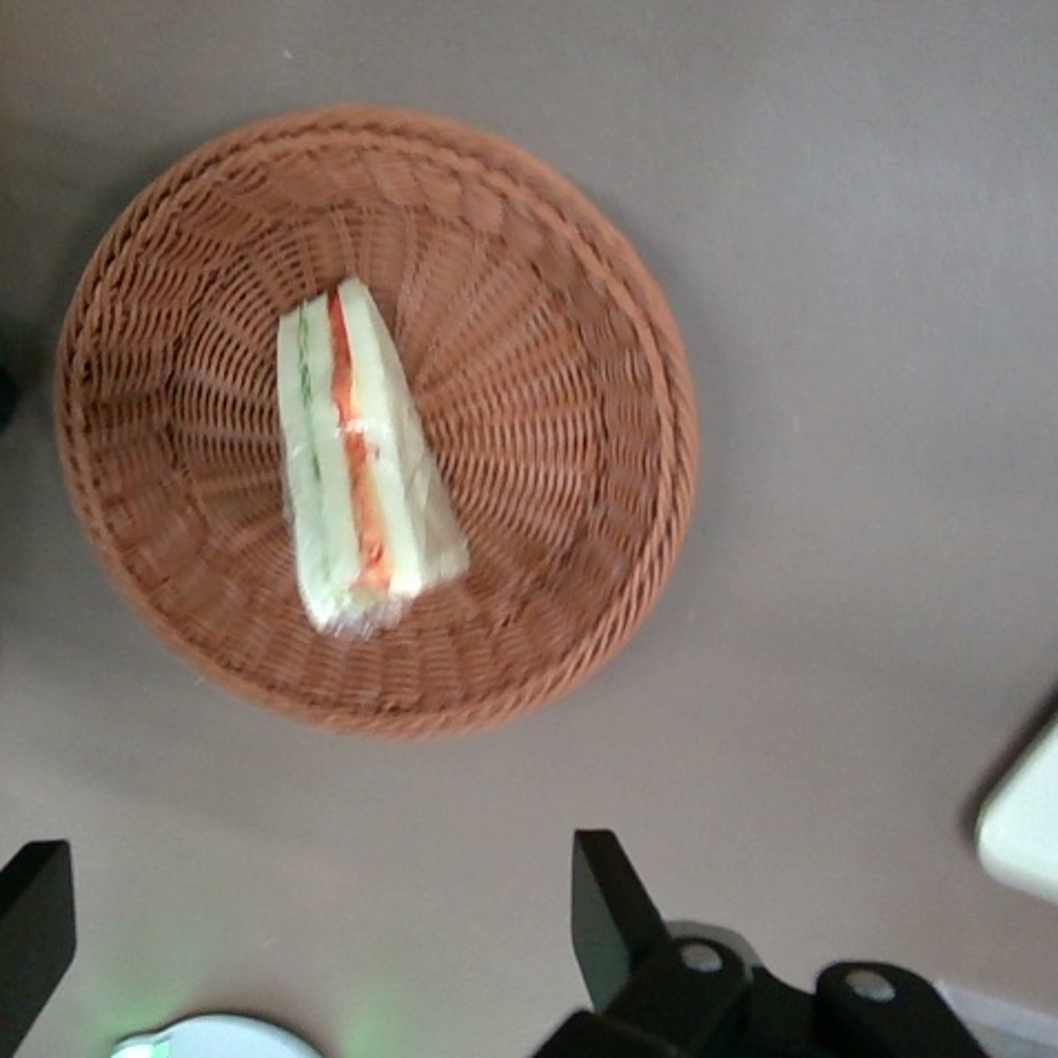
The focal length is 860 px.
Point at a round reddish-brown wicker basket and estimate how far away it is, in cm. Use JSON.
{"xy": [174, 593], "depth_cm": 44.2}
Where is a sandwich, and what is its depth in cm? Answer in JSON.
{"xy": [362, 466], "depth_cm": 34.6}
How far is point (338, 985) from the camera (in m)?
0.604
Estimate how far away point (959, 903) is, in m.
0.510
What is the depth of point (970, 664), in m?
0.449
